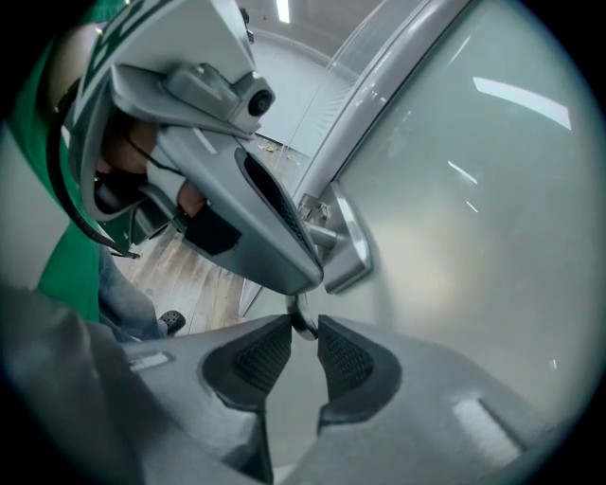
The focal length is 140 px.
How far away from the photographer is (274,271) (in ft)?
0.324

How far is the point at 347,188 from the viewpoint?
0.691 ft

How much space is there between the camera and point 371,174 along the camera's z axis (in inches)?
6.58

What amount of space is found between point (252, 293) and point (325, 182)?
62.0 cm

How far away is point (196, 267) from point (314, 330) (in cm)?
131.3

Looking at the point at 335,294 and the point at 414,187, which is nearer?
the point at 414,187

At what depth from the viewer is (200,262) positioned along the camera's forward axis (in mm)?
1046

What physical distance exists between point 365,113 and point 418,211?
176 millimetres

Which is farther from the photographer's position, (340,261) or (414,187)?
(340,261)

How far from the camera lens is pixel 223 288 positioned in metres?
1.015

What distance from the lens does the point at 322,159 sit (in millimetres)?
228

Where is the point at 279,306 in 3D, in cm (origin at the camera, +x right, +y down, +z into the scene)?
(-7.1, 17.5, 37.0)

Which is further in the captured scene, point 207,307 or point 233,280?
point 233,280

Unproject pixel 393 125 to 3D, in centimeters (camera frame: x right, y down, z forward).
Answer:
(11.5, -15.4, 14.1)

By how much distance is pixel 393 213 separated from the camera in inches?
5.02

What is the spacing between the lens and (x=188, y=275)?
956 millimetres

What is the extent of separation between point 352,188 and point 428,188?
0.113m

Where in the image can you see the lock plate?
(352,248)
